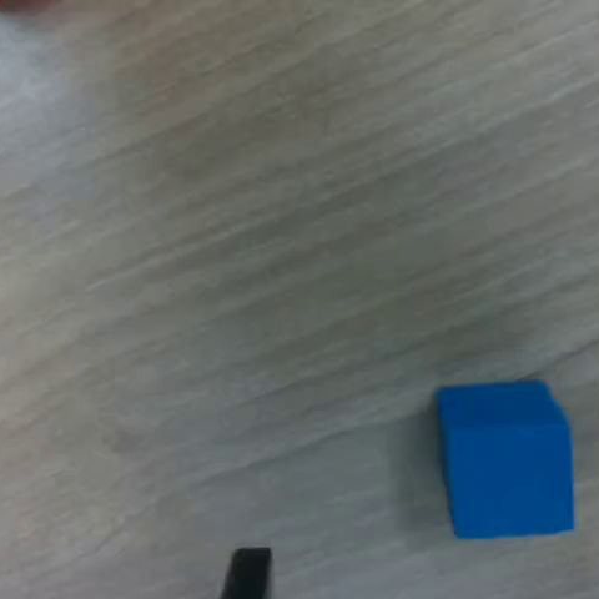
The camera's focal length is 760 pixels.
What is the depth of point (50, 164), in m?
0.17
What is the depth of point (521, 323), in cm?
17.7
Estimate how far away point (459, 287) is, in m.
0.18
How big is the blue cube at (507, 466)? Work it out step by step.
Physical span ≈ 3.5 cm
Opposite edges: (501, 382), (512, 535)
Apparent span = √((512 - 501)² + (535 - 382)²) = 153 px
